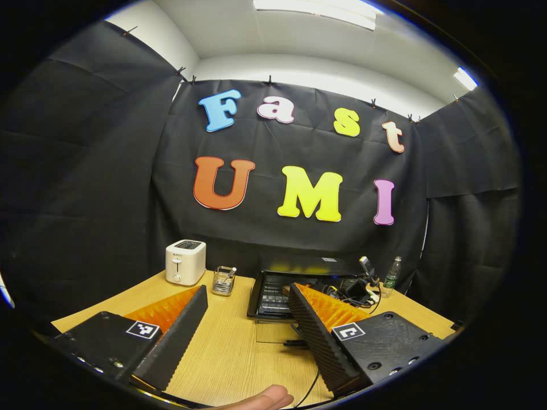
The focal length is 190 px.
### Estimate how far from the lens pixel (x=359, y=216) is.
Roughly 91.8 cm.

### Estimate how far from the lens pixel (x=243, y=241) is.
Roughly 83.7 cm.

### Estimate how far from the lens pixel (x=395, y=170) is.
Roughly 95.1 cm.

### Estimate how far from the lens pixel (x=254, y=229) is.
Roughly 85.2 cm.

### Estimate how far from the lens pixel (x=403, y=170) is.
Roughly 95.3 cm.

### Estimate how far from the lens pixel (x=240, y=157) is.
Roughly 91.3 cm.

